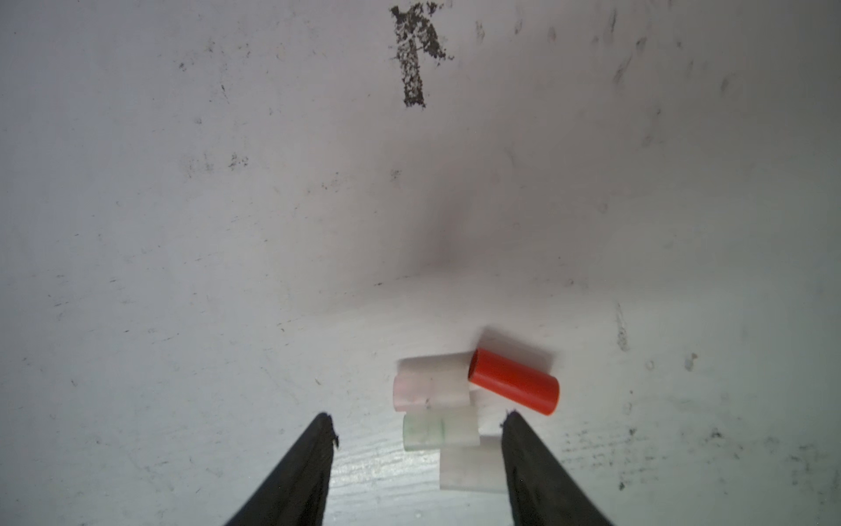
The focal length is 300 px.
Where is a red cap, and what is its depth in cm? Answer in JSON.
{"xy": [513, 382], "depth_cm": 13.1}
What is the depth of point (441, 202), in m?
0.145
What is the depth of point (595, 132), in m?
0.137
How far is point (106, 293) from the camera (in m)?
0.165
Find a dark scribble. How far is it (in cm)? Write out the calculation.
Pixel: (411, 56)
Opposite edges: (395, 58), (445, 50)
Size in the image = sqrt((445 - 395)^2 + (58 - 50)^2) = 51 px
Actual size ≈ 2.4 cm
Depth = focal length * actual size / size in the image = 300 * 2.4 / 51 = 14.1 cm
